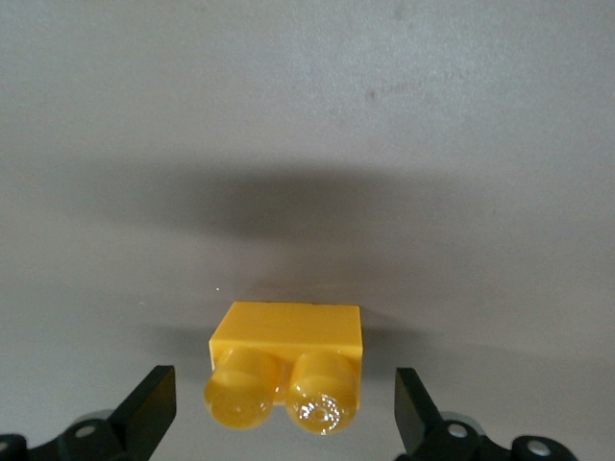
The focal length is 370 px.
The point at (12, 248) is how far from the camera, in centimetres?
Around 18.1 centimetres.
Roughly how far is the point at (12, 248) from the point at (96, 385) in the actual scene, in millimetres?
Roughly 84 millimetres in a straight line.
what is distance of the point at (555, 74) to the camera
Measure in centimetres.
It's roughly 14.5 centimetres from the lens.
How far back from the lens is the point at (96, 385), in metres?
0.202 metres from the camera.
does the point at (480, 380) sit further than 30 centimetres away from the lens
no
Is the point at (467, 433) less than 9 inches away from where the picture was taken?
yes
